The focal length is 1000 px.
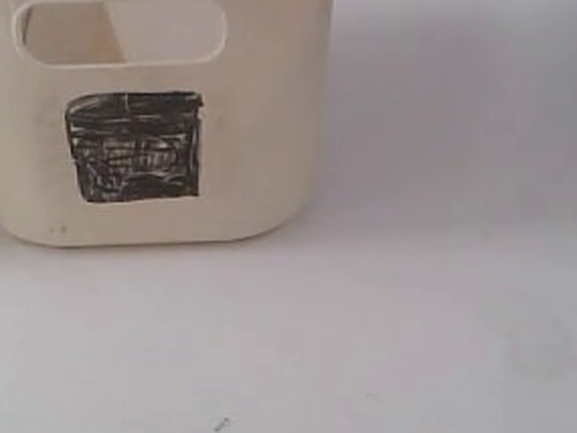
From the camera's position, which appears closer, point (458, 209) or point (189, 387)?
point (189, 387)

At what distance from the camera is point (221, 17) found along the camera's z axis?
36.1 cm

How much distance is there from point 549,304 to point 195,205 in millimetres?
150

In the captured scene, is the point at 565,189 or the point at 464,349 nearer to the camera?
the point at 464,349

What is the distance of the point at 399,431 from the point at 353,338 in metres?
0.052

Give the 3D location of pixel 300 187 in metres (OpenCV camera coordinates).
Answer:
(0.005, -0.013, 0.448)

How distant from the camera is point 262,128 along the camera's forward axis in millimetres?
407

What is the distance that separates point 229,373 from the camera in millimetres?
377

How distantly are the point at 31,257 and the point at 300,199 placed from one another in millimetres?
126

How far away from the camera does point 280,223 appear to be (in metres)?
0.454

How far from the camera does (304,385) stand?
0.371 m

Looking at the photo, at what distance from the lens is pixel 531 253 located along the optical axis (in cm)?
44.0

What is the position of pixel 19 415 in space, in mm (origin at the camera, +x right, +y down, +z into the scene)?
(-99, 74, 359)

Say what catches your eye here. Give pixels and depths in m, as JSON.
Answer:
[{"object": "square bin", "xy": [254, 118], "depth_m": 0.401}]

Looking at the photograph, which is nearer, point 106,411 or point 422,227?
point 106,411

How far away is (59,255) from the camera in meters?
0.447

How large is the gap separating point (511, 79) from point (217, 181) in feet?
0.756

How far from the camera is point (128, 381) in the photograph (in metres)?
0.375
